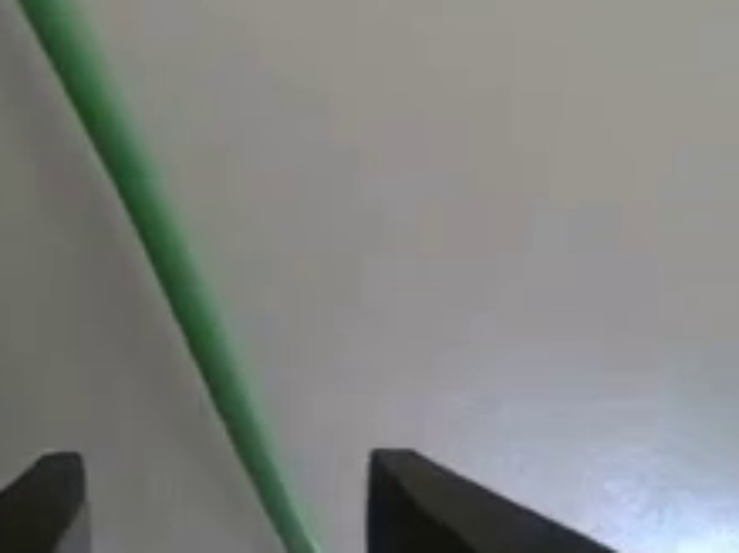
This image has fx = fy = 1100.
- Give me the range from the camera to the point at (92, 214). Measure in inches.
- 4.6in
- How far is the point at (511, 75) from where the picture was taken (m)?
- 0.152m
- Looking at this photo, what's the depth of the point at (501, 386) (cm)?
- 17.7cm
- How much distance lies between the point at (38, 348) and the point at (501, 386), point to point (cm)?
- 8.2cm
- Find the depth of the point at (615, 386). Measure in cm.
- 19.8cm
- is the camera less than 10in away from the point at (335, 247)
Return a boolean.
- True
